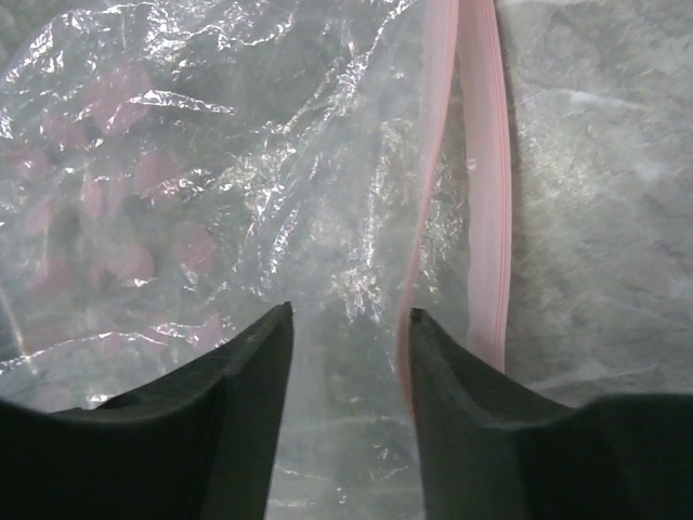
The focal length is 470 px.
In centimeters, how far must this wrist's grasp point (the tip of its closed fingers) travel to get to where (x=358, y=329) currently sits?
4.4

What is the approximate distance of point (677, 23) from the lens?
0.430 ft

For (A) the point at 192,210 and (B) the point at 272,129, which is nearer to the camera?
(B) the point at 272,129

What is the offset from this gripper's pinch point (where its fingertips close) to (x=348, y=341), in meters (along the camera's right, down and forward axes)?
(0.000, 0.016, 0.045)

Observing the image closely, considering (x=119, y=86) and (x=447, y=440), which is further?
(x=119, y=86)

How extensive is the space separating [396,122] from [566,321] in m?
0.093

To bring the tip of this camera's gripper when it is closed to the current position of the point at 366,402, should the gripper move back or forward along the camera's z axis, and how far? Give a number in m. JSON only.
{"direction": "forward", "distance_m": 0.043}

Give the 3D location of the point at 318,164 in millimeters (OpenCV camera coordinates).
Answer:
(-11, -40, 195)

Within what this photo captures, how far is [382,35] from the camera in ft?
0.581

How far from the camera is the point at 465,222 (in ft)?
0.546

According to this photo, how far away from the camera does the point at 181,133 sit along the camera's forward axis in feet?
0.765

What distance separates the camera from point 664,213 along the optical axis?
0.447 ft

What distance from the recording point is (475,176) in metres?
0.163

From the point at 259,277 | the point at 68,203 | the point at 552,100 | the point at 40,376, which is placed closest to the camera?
the point at 552,100

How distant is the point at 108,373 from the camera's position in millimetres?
275

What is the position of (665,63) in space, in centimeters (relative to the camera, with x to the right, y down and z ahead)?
(9.4, -5.8, 13.3)

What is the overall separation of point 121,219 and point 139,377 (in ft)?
0.285

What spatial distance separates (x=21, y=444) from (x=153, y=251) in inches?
8.73

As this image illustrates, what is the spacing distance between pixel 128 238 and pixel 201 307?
62 millimetres

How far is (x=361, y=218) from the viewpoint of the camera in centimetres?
18.7

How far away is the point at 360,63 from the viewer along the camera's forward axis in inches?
7.20

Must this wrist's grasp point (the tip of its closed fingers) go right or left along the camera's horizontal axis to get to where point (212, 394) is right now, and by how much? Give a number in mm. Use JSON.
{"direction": "left", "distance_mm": 23}

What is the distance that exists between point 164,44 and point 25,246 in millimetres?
166

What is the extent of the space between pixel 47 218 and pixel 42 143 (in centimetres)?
4.5

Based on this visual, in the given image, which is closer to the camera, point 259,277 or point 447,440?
point 447,440

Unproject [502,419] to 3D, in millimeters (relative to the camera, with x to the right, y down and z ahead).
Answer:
(21, 21, 61)

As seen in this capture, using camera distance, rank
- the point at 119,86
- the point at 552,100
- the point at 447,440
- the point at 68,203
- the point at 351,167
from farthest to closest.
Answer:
the point at 68,203
the point at 119,86
the point at 351,167
the point at 552,100
the point at 447,440
